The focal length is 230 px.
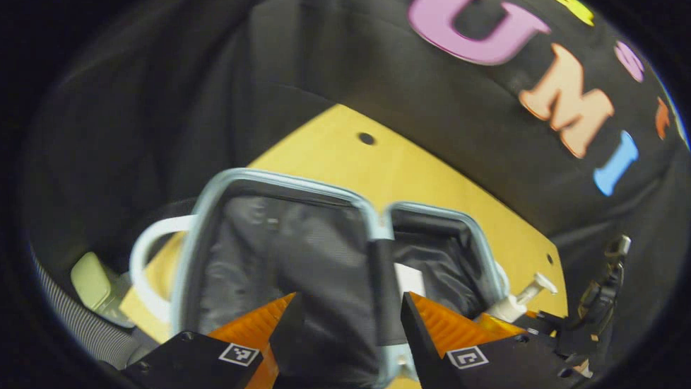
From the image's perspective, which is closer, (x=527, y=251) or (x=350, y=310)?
(x=350, y=310)

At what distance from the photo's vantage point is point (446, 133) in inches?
23.14

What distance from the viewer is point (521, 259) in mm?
506

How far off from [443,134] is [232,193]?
573 mm

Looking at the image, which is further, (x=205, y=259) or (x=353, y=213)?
(x=353, y=213)

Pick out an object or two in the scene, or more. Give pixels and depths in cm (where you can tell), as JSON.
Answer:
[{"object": "suitcase", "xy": [287, 257], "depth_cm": 26.7}, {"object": "bottle", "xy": [528, 294]}, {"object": "table", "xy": [400, 172], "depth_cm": 56.5}, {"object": "handle", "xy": [139, 267]}]

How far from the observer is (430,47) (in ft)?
1.385

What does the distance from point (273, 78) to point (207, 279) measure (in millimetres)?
658

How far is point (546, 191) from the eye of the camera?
54.3 centimetres

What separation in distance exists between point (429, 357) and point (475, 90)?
629mm

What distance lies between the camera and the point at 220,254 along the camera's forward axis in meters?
0.240

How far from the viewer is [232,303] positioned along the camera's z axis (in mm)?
207

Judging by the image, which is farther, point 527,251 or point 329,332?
point 527,251

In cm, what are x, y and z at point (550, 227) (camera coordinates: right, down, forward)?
(82.3, 13.7, 62.4)

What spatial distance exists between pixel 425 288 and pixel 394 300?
4.84 inches

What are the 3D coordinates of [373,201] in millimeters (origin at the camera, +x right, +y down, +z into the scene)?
(57, 15, 458)

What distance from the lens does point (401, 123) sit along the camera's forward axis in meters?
0.624

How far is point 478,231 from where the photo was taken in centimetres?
38.2
